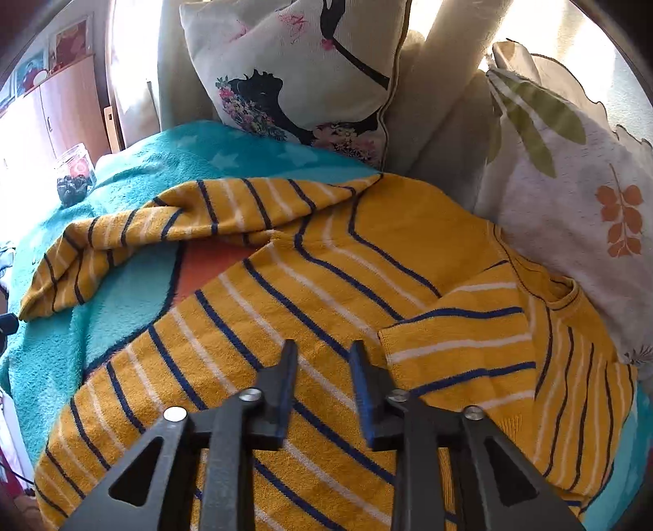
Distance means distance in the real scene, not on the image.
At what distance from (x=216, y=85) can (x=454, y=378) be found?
1.469 feet

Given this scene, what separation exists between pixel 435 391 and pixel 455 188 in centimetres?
26.9

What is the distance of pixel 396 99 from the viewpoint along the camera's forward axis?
24.6cm

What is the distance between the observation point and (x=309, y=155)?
0.30m

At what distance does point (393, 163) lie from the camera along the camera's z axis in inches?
12.95

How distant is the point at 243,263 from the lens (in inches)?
6.99

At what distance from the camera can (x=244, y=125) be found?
33.6 cm

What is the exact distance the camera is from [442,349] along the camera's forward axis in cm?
13.3

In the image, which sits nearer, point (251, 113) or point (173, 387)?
point (173, 387)

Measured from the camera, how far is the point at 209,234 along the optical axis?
0.17 metres

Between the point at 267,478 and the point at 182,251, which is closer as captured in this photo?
the point at 267,478

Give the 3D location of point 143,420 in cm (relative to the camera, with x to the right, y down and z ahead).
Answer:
(-10.0, 7.8, 9.7)

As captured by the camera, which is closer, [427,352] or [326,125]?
[427,352]

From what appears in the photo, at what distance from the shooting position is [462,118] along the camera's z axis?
21.6 centimetres

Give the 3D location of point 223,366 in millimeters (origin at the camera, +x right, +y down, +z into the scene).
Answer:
(-56, 49, 129)

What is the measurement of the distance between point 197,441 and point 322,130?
325mm

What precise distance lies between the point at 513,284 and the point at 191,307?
0.25 meters

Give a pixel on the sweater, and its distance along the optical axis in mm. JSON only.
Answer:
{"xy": [327, 286], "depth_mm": 169}
